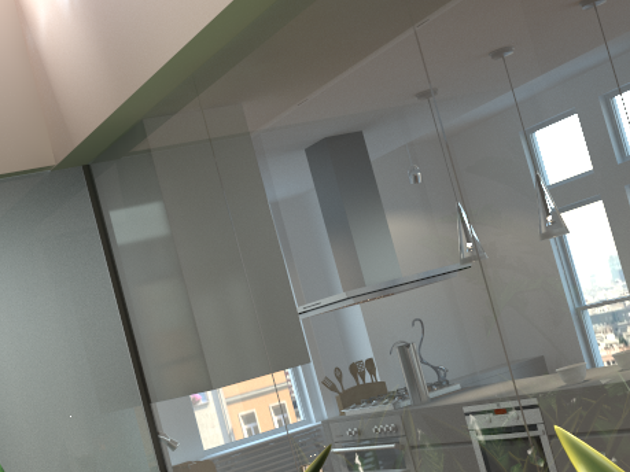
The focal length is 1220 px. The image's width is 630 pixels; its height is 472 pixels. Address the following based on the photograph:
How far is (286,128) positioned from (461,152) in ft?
2.60

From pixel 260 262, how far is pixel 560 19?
61.2 inches

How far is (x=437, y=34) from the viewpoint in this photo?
105 inches

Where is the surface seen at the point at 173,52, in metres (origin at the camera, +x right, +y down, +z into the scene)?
(-0.41, -0.53, 3.54)

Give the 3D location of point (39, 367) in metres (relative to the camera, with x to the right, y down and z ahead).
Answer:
(-1.05, 0.50, 4.61)

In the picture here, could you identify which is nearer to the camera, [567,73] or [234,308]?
[567,73]

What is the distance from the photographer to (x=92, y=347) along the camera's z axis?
4.72m

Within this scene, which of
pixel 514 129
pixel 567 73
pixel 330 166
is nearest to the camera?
pixel 567 73

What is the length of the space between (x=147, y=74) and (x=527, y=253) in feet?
5.33

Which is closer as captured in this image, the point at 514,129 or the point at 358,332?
the point at 514,129

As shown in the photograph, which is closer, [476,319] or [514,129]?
[514,129]

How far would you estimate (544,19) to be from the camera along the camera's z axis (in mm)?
2365

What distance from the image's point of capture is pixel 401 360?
3066 millimetres

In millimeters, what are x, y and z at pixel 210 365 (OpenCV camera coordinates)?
(-355, 442, 4145)

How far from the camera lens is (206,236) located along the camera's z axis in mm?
3963

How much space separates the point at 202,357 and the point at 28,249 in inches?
37.2

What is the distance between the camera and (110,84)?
403cm

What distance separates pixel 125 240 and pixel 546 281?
7.98 feet

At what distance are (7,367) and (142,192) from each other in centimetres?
86

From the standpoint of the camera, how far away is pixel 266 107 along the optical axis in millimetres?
3427

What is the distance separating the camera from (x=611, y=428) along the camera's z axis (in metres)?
2.43

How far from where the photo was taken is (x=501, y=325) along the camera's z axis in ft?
8.78

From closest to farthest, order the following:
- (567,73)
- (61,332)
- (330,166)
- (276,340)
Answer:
(567,73) < (330,166) < (276,340) < (61,332)
